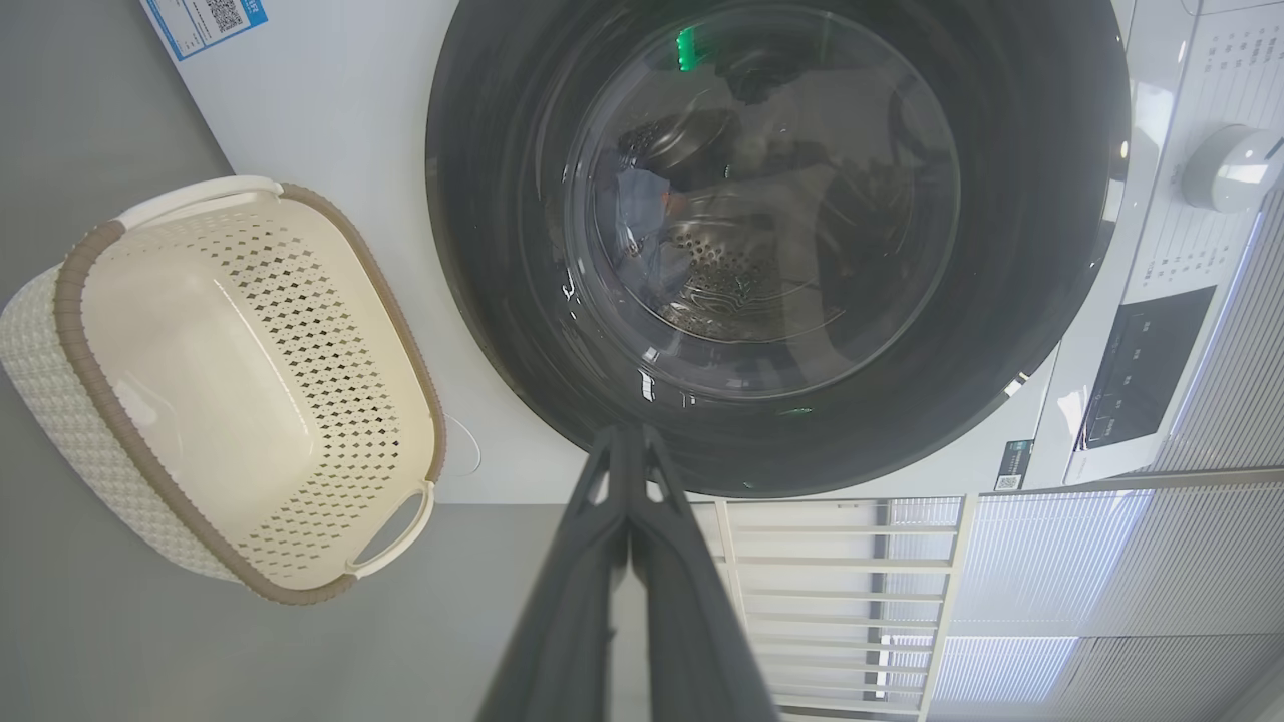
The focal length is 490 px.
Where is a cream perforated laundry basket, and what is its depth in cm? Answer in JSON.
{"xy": [212, 359], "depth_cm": 41.1}
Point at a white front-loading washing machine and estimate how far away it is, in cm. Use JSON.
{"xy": [805, 232], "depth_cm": 40.1}
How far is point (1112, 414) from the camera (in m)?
0.402
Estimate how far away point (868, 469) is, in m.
0.404
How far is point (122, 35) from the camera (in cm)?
35.6
